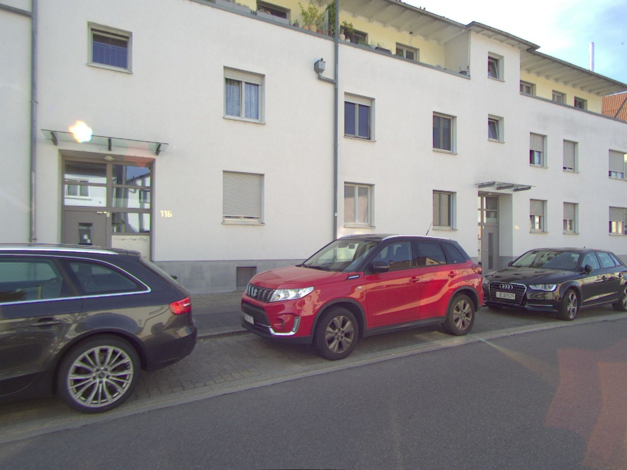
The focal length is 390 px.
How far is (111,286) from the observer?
3527mm

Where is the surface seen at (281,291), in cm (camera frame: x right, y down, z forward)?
(-40, 70, 493)

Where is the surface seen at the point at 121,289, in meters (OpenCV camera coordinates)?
(-1.82, 0.49, 3.60)

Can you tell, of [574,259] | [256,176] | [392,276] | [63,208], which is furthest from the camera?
[256,176]

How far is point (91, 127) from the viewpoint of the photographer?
29.3ft

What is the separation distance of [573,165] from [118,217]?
1944 cm

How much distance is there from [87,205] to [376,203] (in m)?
8.42

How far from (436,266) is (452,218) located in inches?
361

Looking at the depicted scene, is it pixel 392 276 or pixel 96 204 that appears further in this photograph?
pixel 96 204

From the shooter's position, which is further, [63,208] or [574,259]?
[63,208]

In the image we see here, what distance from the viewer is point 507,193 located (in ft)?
53.1

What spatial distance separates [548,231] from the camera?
1730cm

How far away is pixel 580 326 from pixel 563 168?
13.5 metres

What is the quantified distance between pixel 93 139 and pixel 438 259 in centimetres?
800

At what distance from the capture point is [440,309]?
6.10 m

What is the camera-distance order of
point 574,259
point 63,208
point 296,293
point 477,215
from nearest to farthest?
point 296,293
point 574,259
point 63,208
point 477,215

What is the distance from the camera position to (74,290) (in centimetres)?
338

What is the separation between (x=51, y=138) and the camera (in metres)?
8.30

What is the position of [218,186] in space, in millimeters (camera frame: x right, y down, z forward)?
(-2546, -1254, 10292)

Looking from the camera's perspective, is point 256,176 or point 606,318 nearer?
point 606,318

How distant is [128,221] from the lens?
11.3 m

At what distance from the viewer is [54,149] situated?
875 centimetres

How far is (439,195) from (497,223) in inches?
153
